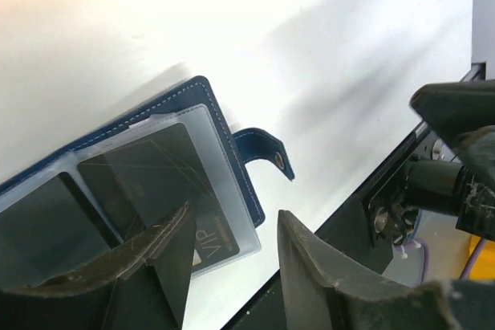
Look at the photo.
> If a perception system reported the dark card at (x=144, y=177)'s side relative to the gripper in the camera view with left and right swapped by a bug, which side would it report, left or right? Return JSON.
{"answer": "right"}
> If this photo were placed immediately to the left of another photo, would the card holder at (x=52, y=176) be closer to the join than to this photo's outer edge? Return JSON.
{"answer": "no"}
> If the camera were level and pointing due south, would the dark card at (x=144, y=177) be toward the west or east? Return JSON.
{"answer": "east"}
